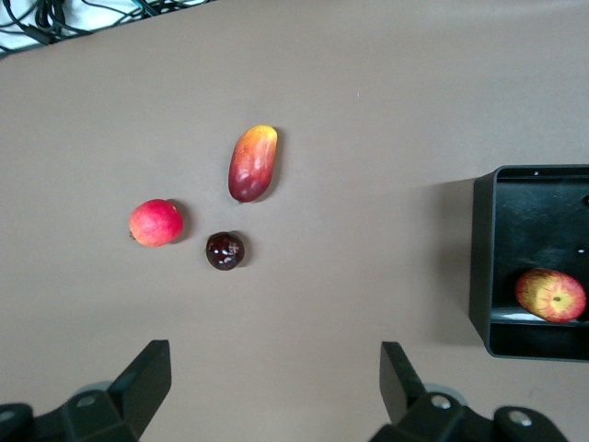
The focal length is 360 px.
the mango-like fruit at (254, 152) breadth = 6.1 centimetres.
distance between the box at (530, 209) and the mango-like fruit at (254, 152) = 41.4 centimetres.
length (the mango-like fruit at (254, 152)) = 11.7 centimetres.
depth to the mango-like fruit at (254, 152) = 52.3 centimetres.
